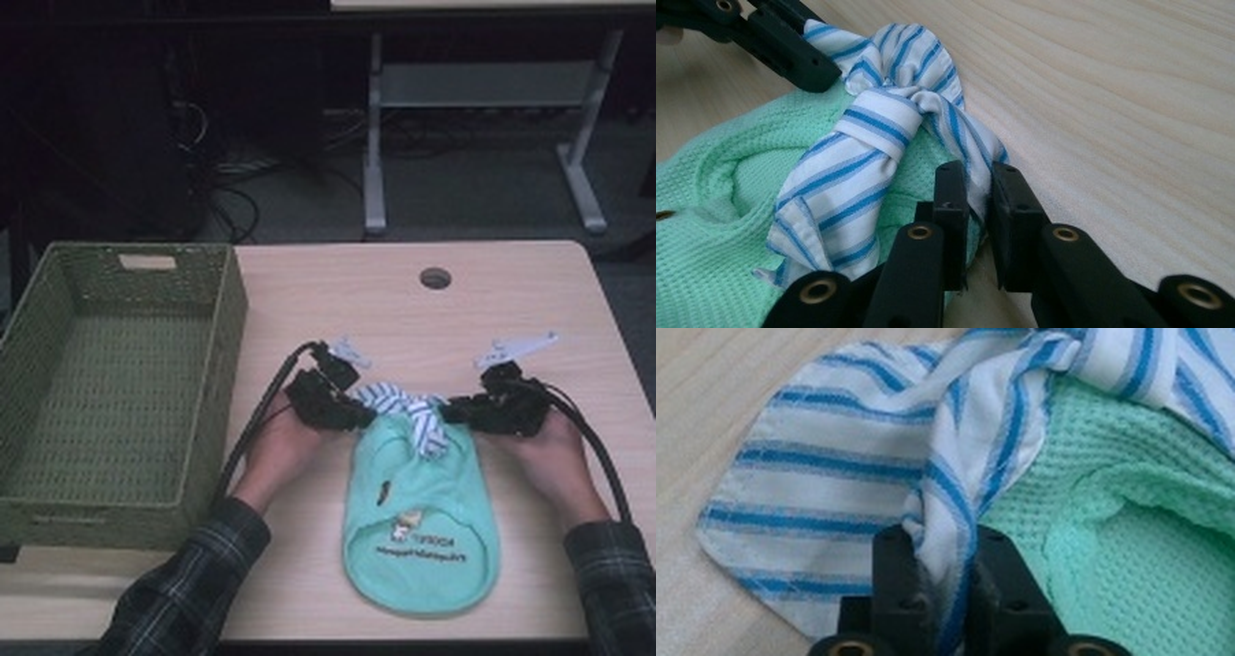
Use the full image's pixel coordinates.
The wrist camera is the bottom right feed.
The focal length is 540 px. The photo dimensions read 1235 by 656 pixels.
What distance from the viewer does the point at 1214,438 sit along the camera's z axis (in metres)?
0.118

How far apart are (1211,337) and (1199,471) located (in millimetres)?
28

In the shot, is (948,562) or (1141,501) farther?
(1141,501)

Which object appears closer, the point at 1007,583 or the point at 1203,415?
the point at 1007,583

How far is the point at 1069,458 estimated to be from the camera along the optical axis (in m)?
0.102

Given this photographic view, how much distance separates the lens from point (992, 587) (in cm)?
7.7

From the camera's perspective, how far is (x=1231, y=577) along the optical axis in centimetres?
12.9

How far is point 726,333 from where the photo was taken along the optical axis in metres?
0.136

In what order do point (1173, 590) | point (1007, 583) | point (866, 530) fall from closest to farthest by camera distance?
point (1007, 583) < point (866, 530) < point (1173, 590)

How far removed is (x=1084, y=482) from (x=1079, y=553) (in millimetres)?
13

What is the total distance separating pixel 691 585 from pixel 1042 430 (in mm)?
77

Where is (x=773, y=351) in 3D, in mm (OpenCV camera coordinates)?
(-44, -36, 137)

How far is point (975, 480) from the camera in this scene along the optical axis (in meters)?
0.092

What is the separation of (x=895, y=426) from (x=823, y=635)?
0.147 ft

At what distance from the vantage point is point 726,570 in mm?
111

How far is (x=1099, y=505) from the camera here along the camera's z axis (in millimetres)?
106

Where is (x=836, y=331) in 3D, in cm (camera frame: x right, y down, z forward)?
(-2.9, -4.2, 14.4)
